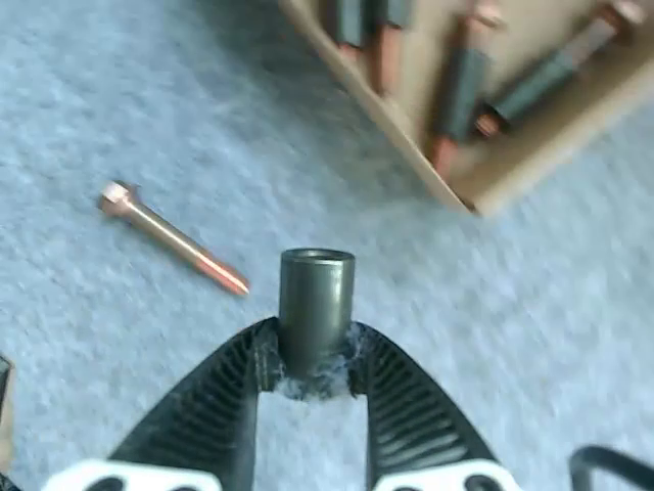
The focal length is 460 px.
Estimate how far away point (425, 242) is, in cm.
21.3
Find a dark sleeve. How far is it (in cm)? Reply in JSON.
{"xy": [318, 297], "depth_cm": 9.9}
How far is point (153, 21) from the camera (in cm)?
18.9
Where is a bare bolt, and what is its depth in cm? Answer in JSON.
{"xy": [175, 238], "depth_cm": 20.6}
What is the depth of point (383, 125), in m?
0.182
